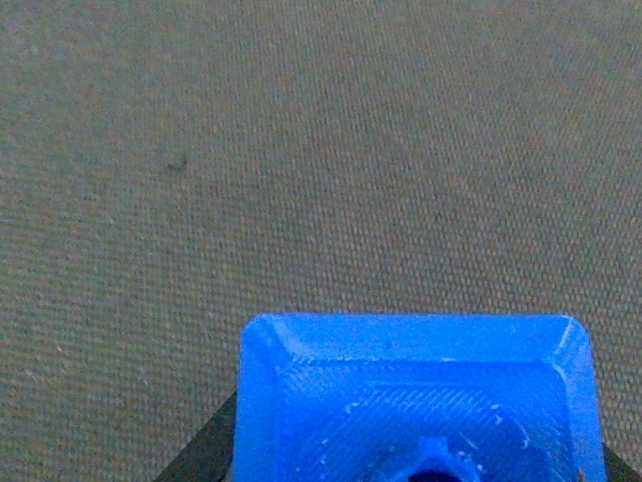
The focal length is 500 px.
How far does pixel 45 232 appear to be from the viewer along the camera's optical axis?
0.158 metres

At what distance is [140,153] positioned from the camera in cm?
16.9

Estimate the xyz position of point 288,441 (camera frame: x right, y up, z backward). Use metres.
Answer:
(-0.004, -0.025, -0.061)

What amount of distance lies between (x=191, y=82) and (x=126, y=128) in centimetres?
2.8

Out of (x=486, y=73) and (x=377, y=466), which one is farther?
(x=486, y=73)

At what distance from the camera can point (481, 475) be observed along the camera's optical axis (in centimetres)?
6.0

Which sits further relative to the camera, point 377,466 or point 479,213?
point 479,213

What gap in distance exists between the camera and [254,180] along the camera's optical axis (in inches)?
6.44

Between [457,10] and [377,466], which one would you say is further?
[457,10]

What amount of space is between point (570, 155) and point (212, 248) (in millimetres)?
123

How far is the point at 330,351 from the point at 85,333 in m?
0.104

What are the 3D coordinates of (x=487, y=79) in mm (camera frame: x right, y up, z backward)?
(62, 59, -181)

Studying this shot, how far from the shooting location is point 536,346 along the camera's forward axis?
0.214ft

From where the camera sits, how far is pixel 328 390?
0.063 metres

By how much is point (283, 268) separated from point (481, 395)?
0.093 m

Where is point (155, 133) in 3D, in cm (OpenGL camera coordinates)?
(-5.6, 3.6, -17.2)

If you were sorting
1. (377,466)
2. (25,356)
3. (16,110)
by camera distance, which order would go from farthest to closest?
1. (16,110)
2. (25,356)
3. (377,466)

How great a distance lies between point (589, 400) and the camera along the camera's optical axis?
0.212 ft

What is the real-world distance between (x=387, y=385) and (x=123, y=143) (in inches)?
5.54

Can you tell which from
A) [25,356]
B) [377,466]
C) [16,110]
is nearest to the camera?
[377,466]

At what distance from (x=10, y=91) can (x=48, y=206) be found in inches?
2.00

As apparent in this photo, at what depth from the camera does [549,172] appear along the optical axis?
162mm

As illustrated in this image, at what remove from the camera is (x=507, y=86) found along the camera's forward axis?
0.180 metres
